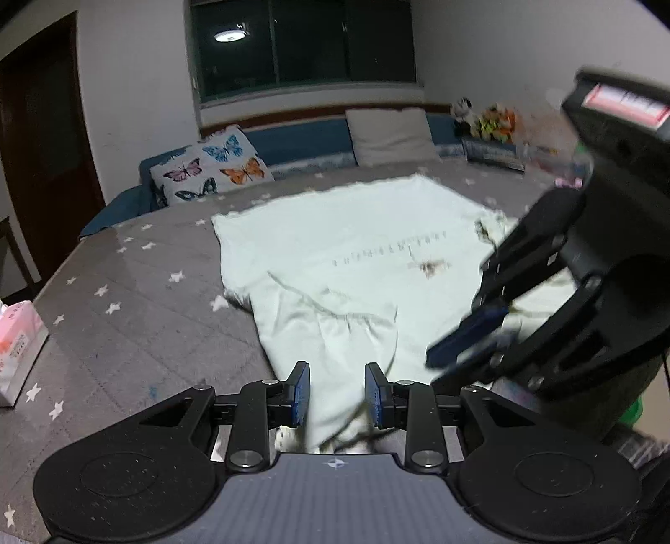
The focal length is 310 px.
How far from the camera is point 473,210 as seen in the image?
43.1cm

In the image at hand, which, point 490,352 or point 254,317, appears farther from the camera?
point 254,317

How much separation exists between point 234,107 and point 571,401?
276.7 cm

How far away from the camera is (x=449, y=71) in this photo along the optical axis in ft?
6.963

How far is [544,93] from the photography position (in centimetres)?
137.1

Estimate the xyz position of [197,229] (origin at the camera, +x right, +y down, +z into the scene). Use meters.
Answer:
(-0.231, -0.105, 0.467)

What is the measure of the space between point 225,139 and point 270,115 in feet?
2.118

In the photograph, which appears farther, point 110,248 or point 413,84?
point 413,84

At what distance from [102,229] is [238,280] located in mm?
1287

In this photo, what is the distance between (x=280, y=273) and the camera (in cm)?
32.3

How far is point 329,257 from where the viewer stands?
1.141 ft

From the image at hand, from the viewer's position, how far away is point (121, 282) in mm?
353

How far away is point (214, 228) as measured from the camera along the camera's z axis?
449 mm

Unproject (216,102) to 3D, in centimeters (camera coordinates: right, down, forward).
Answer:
(-101.4, -159.0, 209.1)

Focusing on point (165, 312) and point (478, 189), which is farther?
point (478, 189)

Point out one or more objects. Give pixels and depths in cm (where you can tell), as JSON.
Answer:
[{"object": "pink tissue box", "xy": [16, 342]}, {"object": "pale green T-shirt", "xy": [356, 234], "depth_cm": 39.4}, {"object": "plain pillow", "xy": [389, 129], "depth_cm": 186.3}, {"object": "grey star-print bed cover", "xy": [125, 314], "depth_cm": 29.0}, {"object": "butterfly pillow", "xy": [209, 171], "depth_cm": 151.7}]

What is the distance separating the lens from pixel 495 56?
5.238 feet

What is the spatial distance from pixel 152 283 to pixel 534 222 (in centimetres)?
39.6
